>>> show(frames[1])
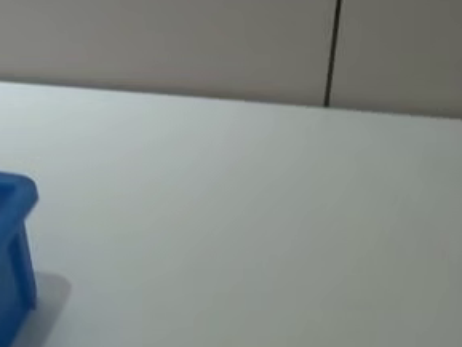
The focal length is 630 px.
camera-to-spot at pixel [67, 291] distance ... 362 millimeters
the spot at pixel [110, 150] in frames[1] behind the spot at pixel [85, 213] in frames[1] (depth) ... 65 millimeters
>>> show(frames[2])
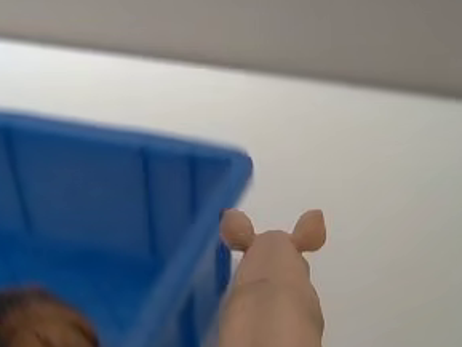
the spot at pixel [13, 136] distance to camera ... 321 millimeters
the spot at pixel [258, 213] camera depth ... 384 millimeters
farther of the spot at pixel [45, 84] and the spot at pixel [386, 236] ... The spot at pixel [45, 84]
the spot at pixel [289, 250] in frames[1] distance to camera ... 402 millimeters
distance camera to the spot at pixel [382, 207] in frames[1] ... 443 millimeters
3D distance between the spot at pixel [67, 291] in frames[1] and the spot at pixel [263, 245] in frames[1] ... 125 millimeters
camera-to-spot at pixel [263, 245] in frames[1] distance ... 404 millimeters
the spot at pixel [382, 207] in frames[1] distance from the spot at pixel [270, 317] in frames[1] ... 137 millimeters
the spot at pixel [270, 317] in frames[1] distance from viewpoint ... 352 millimeters
